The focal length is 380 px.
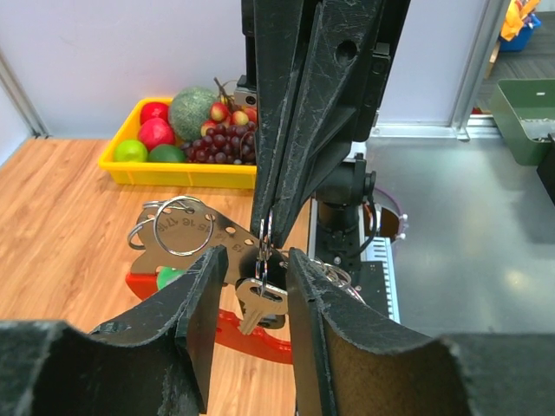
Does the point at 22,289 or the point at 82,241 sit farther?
the point at 82,241

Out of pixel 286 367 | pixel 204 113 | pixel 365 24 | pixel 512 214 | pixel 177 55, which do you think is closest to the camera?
pixel 365 24

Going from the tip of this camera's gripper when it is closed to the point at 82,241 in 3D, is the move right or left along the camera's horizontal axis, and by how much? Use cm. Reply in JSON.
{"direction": "left", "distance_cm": 33.8}

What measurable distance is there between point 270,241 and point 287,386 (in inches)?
14.84

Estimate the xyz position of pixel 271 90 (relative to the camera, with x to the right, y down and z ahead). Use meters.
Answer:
(-0.002, -0.047, 0.150)

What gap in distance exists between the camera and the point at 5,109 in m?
0.852

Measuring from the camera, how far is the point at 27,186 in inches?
30.07

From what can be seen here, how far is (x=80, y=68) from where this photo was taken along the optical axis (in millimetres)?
828

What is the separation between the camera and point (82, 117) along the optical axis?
3.026 ft

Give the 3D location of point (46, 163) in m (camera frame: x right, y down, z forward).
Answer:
(-0.526, -0.102, 0.820)

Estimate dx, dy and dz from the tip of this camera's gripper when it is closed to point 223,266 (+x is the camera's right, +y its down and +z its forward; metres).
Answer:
(-0.010, 0.002, -0.013)

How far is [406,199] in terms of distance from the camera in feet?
2.228

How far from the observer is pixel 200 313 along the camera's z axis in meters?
0.083

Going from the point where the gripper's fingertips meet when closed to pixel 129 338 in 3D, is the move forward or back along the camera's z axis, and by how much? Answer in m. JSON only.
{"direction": "back", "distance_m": 0.111}

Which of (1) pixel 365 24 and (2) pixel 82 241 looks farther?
(2) pixel 82 241

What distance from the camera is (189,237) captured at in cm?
14.6

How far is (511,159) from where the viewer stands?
73.7 centimetres

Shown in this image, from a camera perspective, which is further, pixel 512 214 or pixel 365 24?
pixel 512 214

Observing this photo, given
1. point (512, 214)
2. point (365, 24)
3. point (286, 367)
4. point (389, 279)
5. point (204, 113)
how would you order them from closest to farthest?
point (365, 24) < point (286, 367) < point (389, 279) < point (512, 214) < point (204, 113)

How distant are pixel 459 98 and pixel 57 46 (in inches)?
33.90

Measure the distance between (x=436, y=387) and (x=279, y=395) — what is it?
0.478 m

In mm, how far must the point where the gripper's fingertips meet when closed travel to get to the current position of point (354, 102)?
87

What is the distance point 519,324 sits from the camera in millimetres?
507

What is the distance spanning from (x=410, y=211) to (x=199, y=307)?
2.042ft

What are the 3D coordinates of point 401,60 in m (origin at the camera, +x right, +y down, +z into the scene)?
(0.239, -0.288, 0.743)

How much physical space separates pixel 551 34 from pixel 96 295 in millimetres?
3731

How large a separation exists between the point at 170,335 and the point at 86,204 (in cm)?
74.3
